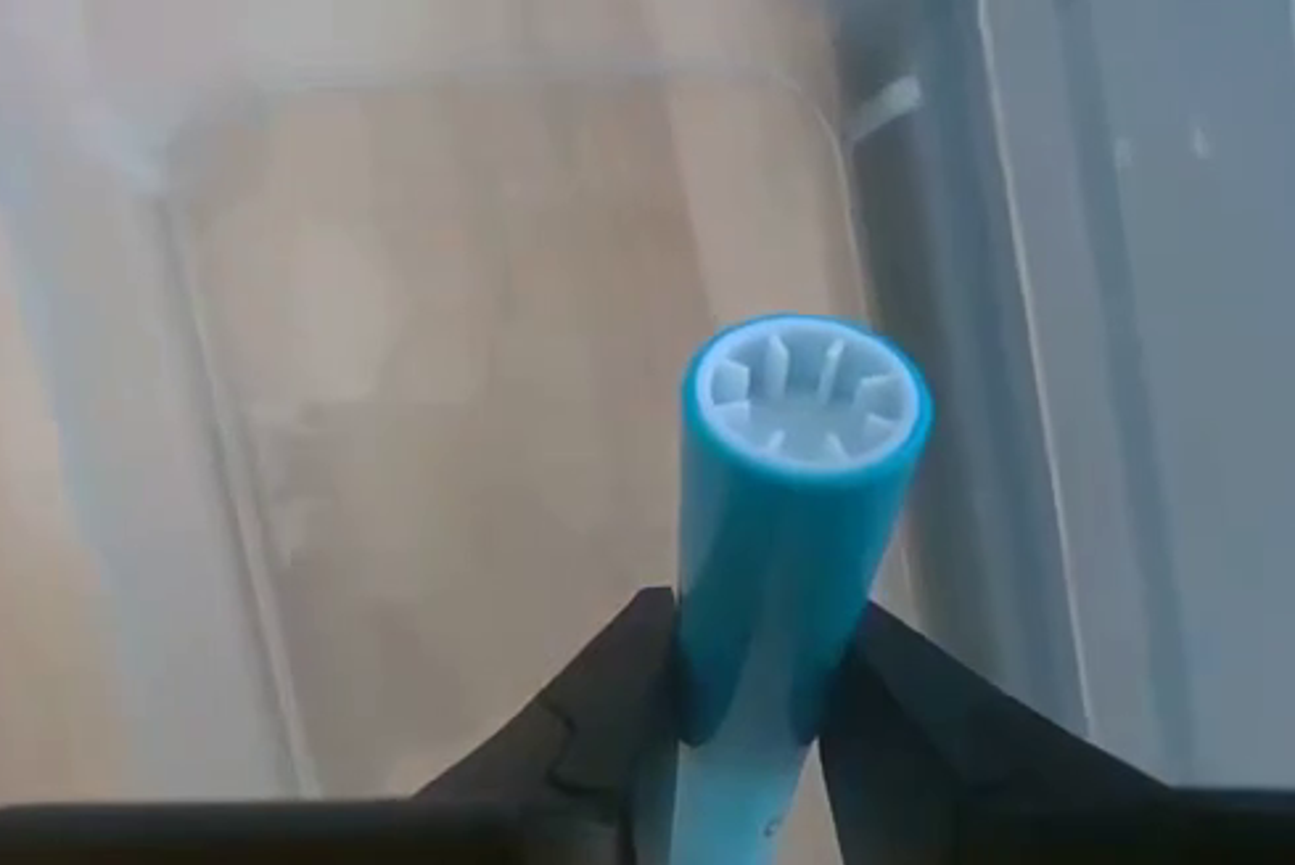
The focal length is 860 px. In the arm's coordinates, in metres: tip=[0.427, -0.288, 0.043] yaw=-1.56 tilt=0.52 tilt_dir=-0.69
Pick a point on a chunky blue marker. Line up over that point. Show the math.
Chunky blue marker: at (791, 551)
Going straight down, the gripper lands at: (624, 589)
Gap right in the image ≈ -0.013 m, after correcting for the viewing angle (in raw pixels, the point is right of the landing spot)
Gap up in the image ≈ 0.012 m
Image right, in the arm's axes = (cos(yaw), sin(yaw)) = (cos(-1.56), sin(-1.56)) = (0.011, -1.000)
Image up, in the arm's axes = (-sin(yaw), cos(yaw)) = (1.000, 0.011)
Move = gap right × image right + gap up × image up = -0.013 × (0.011, -1.000) + 0.012 × (1.000, 0.011) = (0.012, 0.013) m
Target = tip + move = (0.427, -0.288) + (0.012, 0.013) = (0.439, -0.275) m
Length of the move = √(0.012² + 0.013²) = 0.018 m
Lined up already (within 0.02 m)? 0.018 < 0.02, so yes
